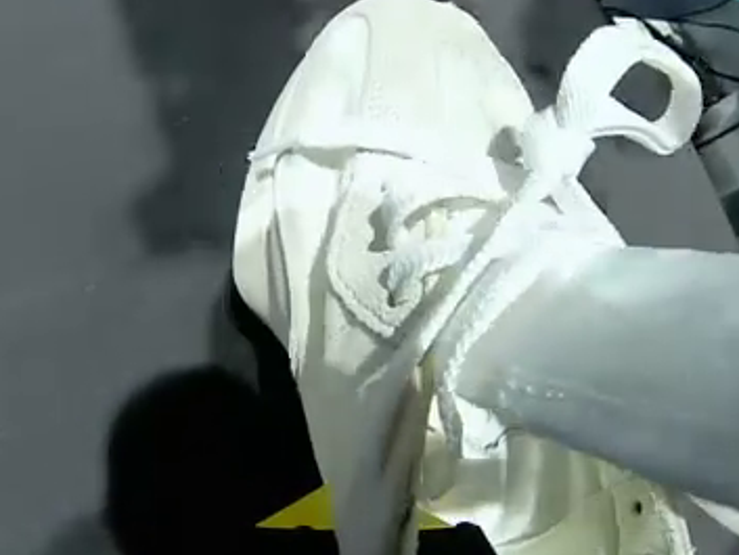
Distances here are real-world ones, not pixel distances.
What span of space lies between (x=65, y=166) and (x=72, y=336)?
82 millimetres

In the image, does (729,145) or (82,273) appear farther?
(729,145)

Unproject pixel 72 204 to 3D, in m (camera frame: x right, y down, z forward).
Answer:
(-0.135, -0.037, 0.168)

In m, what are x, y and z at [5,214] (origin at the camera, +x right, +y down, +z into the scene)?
(-0.174, -0.036, 0.158)

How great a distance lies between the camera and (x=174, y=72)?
194 mm

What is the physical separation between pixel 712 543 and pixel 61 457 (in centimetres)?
41.5

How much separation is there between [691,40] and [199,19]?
105.2cm

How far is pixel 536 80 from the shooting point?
248 mm

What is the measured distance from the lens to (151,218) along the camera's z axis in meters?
0.176

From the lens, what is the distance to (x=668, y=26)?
0.704 m

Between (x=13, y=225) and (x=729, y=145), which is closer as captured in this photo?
(x=13, y=225)

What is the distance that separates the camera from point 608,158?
9.78 inches

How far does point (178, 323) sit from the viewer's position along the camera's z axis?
0.556 ft

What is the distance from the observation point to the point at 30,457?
13.9cm

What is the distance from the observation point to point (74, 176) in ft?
0.561

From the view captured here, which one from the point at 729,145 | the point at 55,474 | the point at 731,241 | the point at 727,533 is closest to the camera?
the point at 55,474

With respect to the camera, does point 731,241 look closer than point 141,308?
No

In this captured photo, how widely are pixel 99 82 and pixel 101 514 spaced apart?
8.14 inches

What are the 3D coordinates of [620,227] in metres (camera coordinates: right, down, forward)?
(0.152, -0.034, 0.238)

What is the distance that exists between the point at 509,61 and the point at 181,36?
0.633 ft

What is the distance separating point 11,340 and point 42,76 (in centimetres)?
14.3

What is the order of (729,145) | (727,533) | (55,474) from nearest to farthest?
(55,474) → (727,533) → (729,145)

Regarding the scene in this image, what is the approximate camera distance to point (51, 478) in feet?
0.458
